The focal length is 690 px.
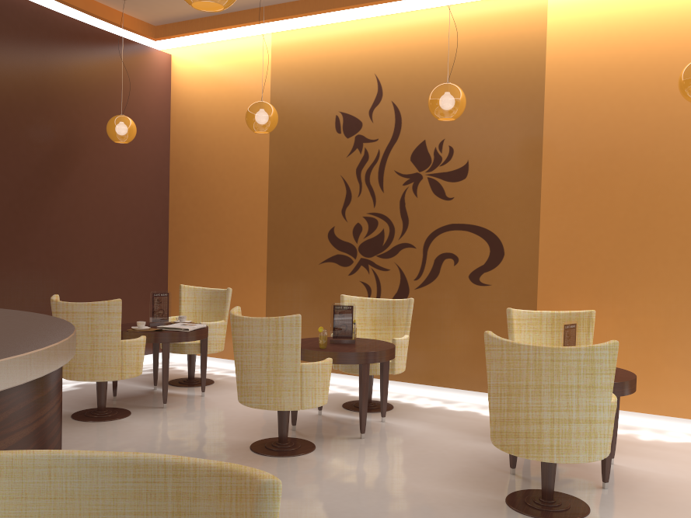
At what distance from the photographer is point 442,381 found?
22.5ft

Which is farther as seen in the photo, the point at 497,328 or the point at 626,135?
the point at 497,328

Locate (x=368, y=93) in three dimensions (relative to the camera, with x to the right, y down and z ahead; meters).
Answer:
(0.24, -1.73, 7.25)

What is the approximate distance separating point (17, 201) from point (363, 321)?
3.55 meters

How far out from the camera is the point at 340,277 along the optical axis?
7.42m

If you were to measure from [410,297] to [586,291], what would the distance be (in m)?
1.73

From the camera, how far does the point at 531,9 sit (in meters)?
6.40

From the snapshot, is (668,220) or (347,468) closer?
(347,468)

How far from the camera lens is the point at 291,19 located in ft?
24.2

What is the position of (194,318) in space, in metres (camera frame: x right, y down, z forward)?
(-1.65, 0.66, 7.57)

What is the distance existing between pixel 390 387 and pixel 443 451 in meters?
2.26

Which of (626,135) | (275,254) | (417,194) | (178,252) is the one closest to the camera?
(626,135)

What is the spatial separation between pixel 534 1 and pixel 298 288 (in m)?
3.77

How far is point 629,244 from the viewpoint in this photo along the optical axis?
5.98 metres

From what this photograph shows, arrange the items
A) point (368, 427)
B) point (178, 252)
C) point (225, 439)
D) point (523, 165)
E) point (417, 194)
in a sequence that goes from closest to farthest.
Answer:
point (225, 439), point (368, 427), point (523, 165), point (417, 194), point (178, 252)

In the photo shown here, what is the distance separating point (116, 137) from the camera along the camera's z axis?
712cm

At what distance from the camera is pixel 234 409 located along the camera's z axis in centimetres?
614

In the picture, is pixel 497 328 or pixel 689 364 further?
pixel 497 328

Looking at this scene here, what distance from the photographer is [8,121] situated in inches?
261

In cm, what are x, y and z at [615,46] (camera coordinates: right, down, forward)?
(237, -186, 603)

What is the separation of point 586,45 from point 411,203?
2172 millimetres

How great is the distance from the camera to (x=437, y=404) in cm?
653

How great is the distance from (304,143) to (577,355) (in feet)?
15.6
